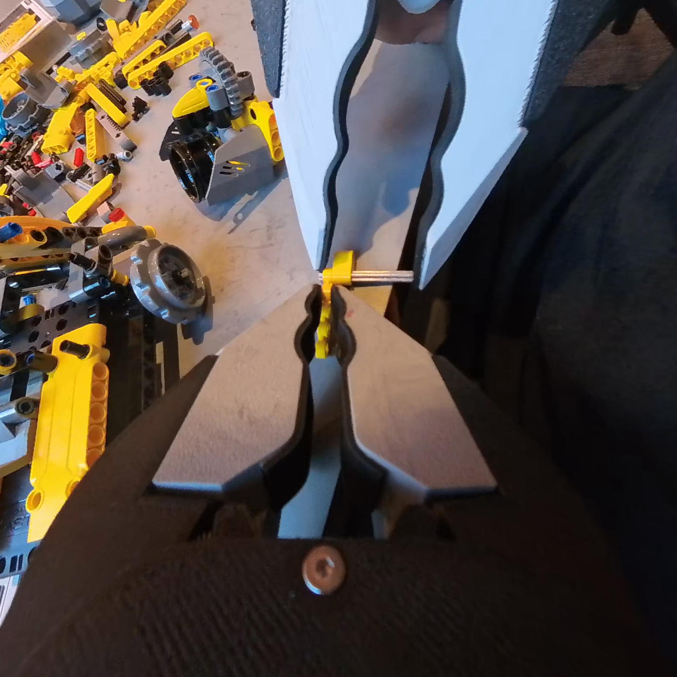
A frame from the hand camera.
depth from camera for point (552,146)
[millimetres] 173 mm.
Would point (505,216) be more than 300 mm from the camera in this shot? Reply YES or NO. NO.
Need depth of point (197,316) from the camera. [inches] 6.8 in.
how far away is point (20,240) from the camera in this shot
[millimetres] 136 mm.
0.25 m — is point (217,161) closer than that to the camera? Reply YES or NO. YES.
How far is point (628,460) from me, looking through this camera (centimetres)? 9.5 cm.
